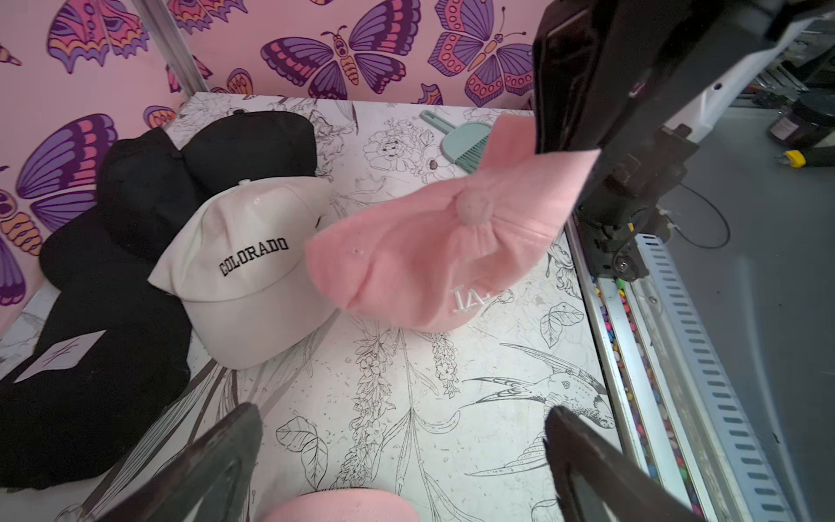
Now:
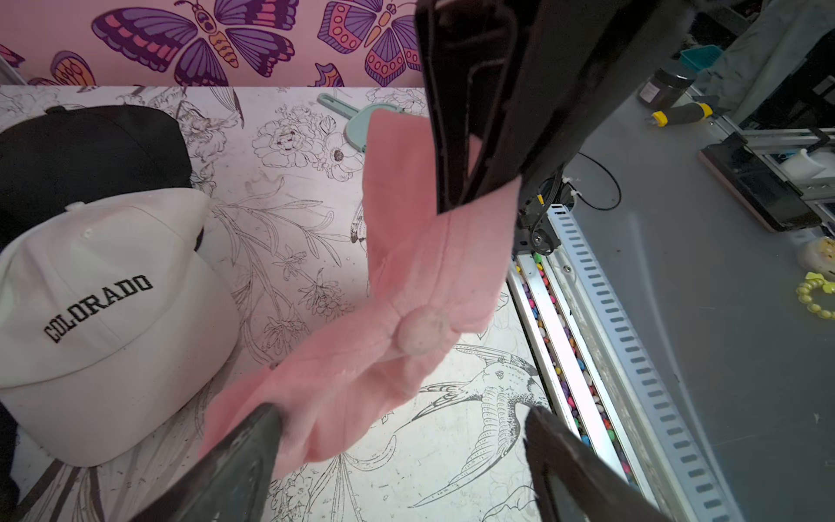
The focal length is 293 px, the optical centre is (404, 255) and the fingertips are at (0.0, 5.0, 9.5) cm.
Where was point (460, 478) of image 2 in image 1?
[515, 464]
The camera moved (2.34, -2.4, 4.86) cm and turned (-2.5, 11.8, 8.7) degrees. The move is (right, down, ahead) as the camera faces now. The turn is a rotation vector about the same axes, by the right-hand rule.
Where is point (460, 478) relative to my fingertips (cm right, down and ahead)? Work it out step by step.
In image 1: (515, 464)
Lens distortion: small
With the camera's turn undone = (515, 464) rotated by (2.5, -11.8, -8.7) degrees = (474, 420)
Parallax in y = 420 - 478 = -58 px
Pixels from centre = 420 - 255 = 165 px
Depth = (focal length * move down - pixels from centre * move ahead) / parallax = (293 * (-2.4) - 165 * 4.86) / (-58) = (-703.2 - 801.9) / (-58) = -1505.1 / (-58) = 25.9 cm
Right of the camera ≈ 5.0 cm
Down from the camera ≈ 18.5 cm
From the fingertips = (right, down, depth) - fingertips = (5.0, 18.5, 25.9) - (0.0, 5.0, 9.5) = (5.0, 13.5, 16.4) cm
Between the fingers? no
